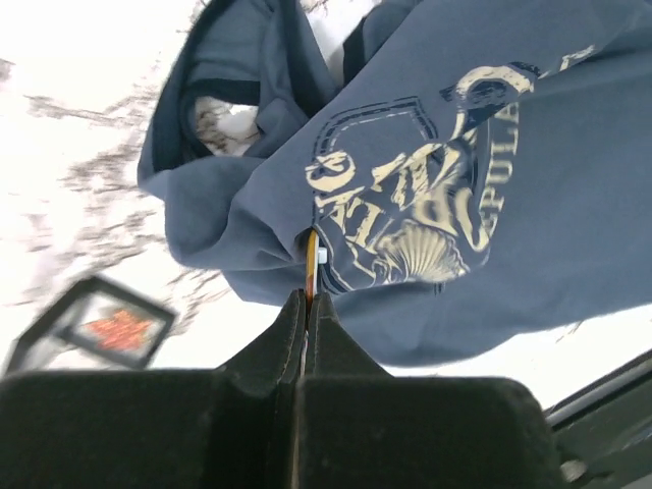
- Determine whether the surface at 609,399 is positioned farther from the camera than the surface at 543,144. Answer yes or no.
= Yes
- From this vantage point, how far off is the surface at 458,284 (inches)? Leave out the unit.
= 11.7
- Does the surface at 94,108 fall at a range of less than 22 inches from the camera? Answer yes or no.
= Yes
